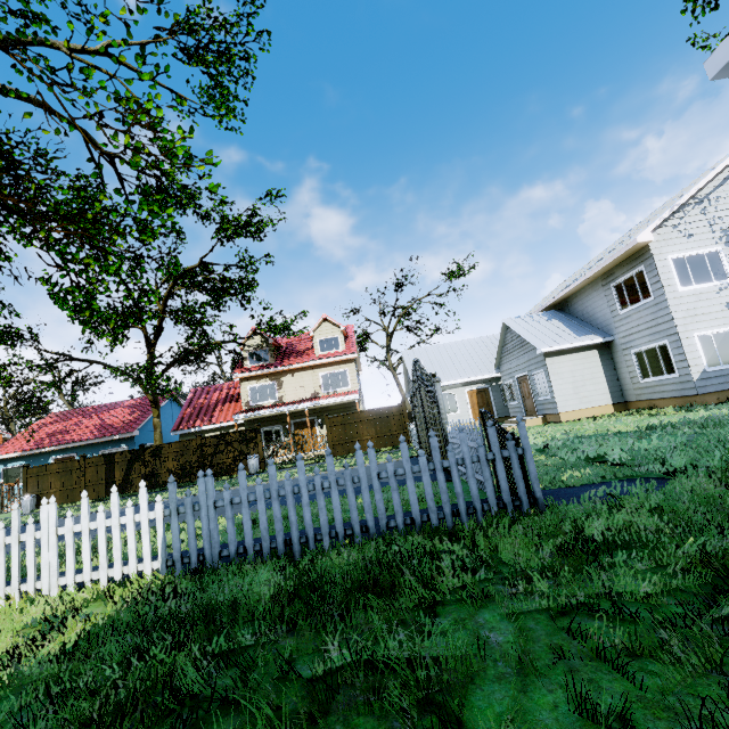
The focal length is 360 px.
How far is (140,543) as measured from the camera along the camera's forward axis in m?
6.70

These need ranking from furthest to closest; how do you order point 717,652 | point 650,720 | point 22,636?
point 22,636 → point 717,652 → point 650,720

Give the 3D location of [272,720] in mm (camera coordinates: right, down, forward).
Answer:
(-438, 1701, 1742)

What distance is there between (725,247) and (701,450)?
13.0m

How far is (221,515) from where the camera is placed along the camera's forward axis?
8.48 metres

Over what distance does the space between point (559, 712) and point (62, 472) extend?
26545 millimetres

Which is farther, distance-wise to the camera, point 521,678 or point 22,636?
point 22,636

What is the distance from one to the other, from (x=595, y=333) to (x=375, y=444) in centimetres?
1216

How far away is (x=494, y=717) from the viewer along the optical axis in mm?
1553

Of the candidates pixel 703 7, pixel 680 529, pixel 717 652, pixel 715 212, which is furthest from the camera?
pixel 715 212

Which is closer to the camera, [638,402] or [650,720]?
[650,720]

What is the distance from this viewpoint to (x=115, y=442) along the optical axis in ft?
83.4

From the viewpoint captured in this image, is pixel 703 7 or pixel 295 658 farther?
pixel 703 7

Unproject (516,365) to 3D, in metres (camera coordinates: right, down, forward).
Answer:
(8.38, 0.03, 20.09)

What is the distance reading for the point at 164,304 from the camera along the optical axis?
21703 millimetres

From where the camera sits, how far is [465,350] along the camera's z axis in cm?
2730

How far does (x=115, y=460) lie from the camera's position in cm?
2055

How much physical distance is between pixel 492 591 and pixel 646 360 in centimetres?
1616

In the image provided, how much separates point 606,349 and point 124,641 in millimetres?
19368

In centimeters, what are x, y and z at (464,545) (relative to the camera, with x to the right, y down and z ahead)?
(105, 190, 383)

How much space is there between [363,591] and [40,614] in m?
3.58

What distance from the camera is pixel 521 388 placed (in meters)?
20.2

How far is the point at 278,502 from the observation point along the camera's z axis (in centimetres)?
447
